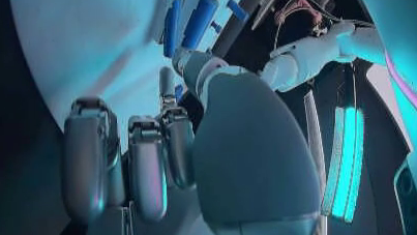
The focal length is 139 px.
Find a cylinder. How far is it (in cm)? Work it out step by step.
Location: (203, 21)
Opposite edges: (190, 16), (209, 25)
Size in pixels = √((209 - 190)² + (25 - 16)²) = 21 px
True size ≈ 2.3 cm
Depth = focal length · true size / size in pixels = 139 · 2.3 / 21 = 15.2 cm
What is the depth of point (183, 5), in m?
0.127
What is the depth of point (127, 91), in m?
0.164
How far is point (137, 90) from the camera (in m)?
0.183
